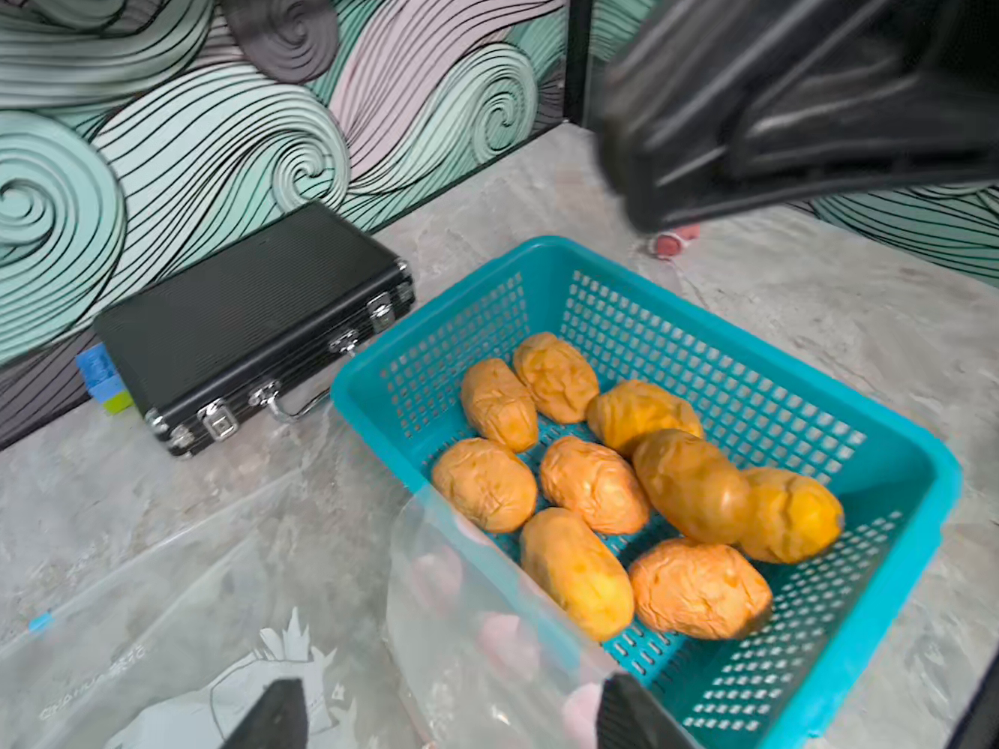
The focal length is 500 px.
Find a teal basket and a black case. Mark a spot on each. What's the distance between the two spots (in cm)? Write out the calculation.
Teal basket: at (757, 691), depth ~ 27.3 cm
Black case: at (267, 310), depth ~ 52.7 cm
Difference in the image plane ~ 43.0 cm
Depth difference = 52.7 - 27.3 = 25.4 cm
Distance = sqrt(difference in the image plane**2 + depth difference**2) = sqrt(43.0**2 + 25.4**2) = 49.9 cm
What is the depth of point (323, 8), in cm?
55.9
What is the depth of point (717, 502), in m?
0.32
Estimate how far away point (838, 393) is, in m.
0.34
